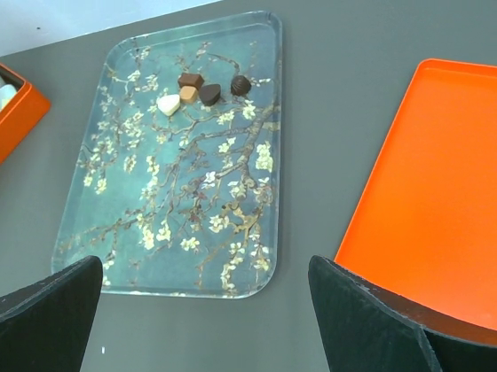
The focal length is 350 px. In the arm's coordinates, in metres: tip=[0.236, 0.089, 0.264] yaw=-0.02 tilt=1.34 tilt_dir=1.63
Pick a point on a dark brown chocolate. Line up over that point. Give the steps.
Dark brown chocolate: pixel (193, 80)
Going straight down, the gripper lands at: (280, 334)
Gap right in the picture ≈ -0.094 m
Gap up in the picture ≈ 0.362 m
Picture right, in the arm's axes = (cos(yaw), sin(yaw)) = (cos(-0.02), sin(-0.02)) = (1.000, -0.020)
Picture up, in the arm's axes = (-sin(yaw), cos(yaw)) = (0.020, 1.000)
Move = gap right · picture right + gap up · picture up = -0.094 · (1.000, -0.020) + 0.362 · (0.020, 1.000) = (-0.087, 0.364) m
Target = tip + move = (0.236, 0.089) + (-0.087, 0.364) = (0.149, 0.453) m
Distance to move = √((-0.087)² + 0.364²) = 0.374 m
Lined up already (within 0.02 m)? 0.374 ≥ 0.02, so no
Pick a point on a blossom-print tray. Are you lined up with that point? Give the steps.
Blossom-print tray: pixel (172, 201)
Going straight down, the gripper lands at: (280, 334)
Gap right in the picture ≈ -0.127 m
Gap up in the picture ≈ 0.173 m
Picture right, in the arm's axes = (cos(yaw), sin(yaw)) = (cos(-0.02), sin(-0.02)) = (1.000, -0.020)
Picture up, in the arm's axes = (-sin(yaw), cos(yaw)) = (0.020, 1.000)
Move = gap right · picture right + gap up · picture up = -0.127 · (1.000, -0.020) + 0.173 · (0.020, 1.000) = (-0.124, 0.176) m
Target = tip + move = (0.236, 0.089) + (-0.124, 0.176) = (0.112, 0.265) m
Distance to move = √((-0.124)² + 0.176²) = 0.215 m
Lined up (within 0.02 m)? 0.215 ≥ 0.02, so no
